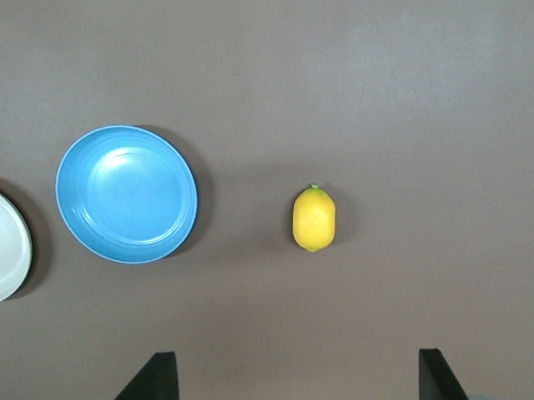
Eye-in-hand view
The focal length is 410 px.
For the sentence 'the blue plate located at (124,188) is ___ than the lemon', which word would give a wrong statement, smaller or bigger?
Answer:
smaller
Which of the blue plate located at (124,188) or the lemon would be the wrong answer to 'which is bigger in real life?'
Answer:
the lemon
